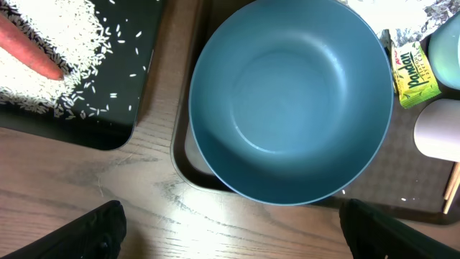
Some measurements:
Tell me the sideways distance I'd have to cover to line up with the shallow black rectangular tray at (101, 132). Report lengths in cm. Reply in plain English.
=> With respect to the gripper tips, the lateral displacement of the shallow black rectangular tray at (101, 132) is 13.9 cm to the left.
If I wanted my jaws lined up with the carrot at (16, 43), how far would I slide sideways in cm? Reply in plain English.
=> Taken left-right from the claw, the carrot at (16, 43) is located 19.3 cm to the left.
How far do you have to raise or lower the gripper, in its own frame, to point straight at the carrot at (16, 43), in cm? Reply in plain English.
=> The up/down offset of the carrot at (16, 43) from the tool axis, in the tool frame, is 5.1 cm up.
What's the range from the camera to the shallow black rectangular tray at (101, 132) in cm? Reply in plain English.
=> Measured from the camera, the shallow black rectangular tray at (101, 132) is 24.9 cm away.
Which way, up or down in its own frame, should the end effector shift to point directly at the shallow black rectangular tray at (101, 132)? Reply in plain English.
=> For pointing at the shallow black rectangular tray at (101, 132), the required vertical shift in gripper coordinates is down.
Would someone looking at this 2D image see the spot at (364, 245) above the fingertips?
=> No.
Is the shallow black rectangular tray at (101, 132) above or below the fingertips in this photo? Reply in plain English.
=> In the photo, the shallow black rectangular tray at (101, 132) is above the fingertips.
